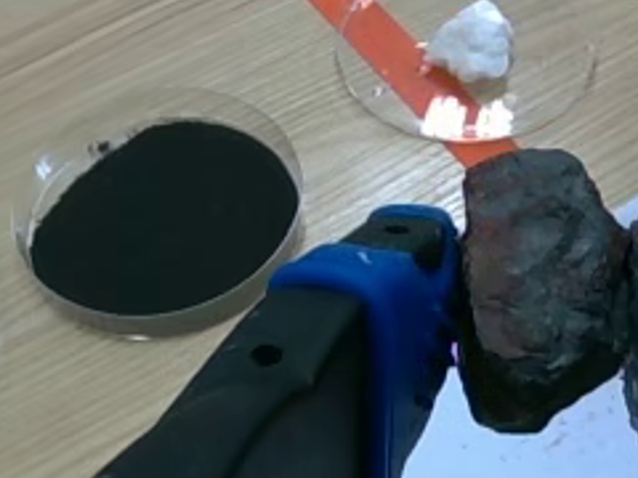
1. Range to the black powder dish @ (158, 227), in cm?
31.8
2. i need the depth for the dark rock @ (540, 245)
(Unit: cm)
14.0
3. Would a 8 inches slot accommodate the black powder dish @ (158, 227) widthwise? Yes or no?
yes
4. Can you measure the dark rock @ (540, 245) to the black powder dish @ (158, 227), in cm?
20.2
